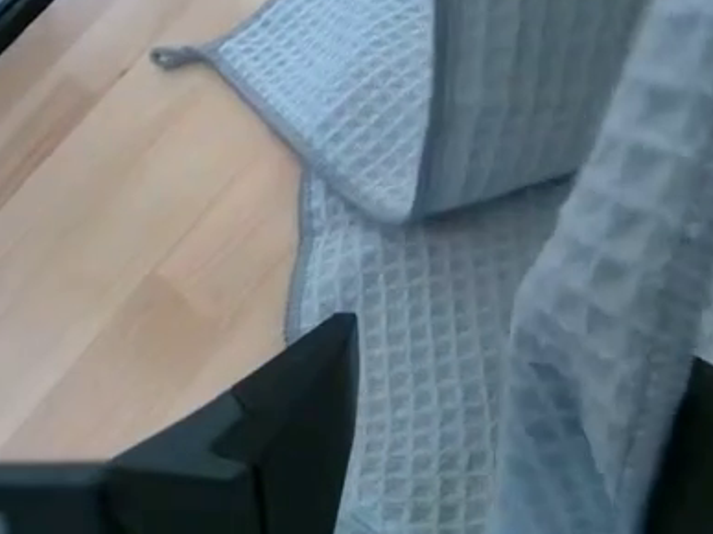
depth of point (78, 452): 22.1 cm
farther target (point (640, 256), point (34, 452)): point (34, 452)
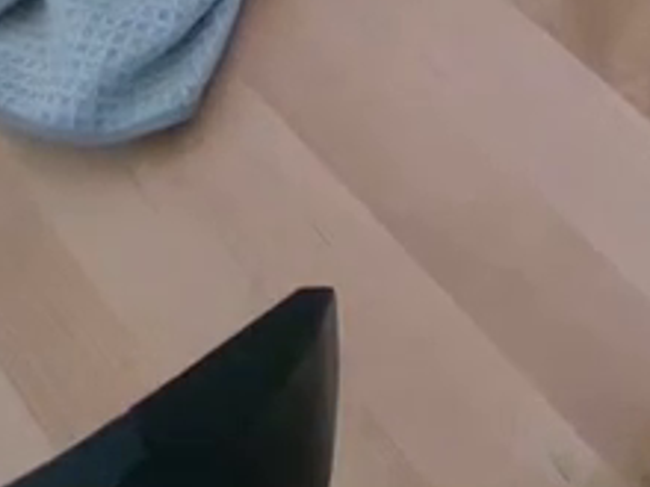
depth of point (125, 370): 37.4 cm
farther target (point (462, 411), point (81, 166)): point (81, 166)
